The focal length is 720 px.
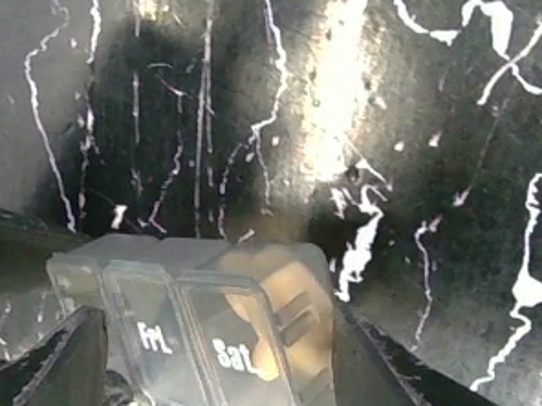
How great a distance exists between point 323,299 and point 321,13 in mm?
67

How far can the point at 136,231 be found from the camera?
208 mm

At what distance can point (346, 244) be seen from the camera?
179 mm

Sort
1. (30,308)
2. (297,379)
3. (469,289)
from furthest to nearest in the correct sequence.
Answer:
(30,308) → (469,289) → (297,379)

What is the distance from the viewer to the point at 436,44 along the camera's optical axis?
15.9 centimetres

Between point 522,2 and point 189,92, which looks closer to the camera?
point 522,2

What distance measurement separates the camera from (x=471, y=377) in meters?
0.17

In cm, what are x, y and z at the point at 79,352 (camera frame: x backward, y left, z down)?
(-12.0, 3.3, 2.5)

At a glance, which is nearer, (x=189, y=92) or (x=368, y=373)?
(x=368, y=373)

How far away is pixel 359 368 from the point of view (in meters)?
0.12

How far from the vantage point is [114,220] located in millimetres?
211

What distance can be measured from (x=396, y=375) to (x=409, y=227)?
0.227 feet

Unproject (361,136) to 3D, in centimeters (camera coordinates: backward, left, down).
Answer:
(-17.1, -2.1, -1.6)

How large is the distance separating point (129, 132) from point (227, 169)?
1.30 inches

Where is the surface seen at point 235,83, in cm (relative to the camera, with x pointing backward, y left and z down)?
(-18.3, 0.9, -3.1)

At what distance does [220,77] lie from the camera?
185 millimetres

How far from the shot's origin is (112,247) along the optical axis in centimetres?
18.8

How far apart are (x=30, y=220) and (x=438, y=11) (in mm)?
120

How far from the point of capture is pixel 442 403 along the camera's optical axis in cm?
9.4

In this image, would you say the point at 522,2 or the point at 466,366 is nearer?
the point at 522,2

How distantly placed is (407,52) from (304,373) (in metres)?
0.07

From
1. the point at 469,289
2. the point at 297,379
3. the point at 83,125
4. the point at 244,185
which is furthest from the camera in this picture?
the point at 83,125

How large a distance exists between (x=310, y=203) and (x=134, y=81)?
2.38 inches
